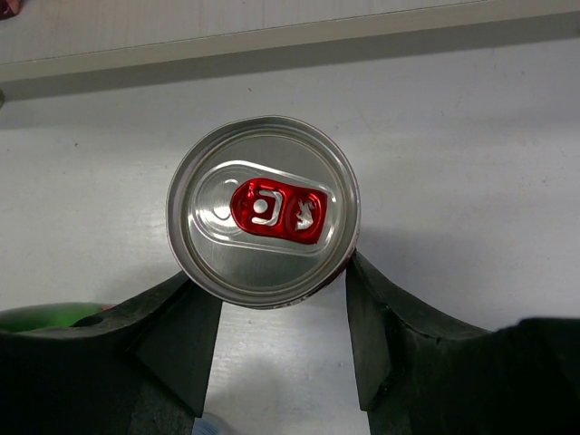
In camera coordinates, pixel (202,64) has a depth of 0.263m.
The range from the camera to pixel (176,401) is 0.093m.
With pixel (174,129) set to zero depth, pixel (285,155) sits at -0.150m.
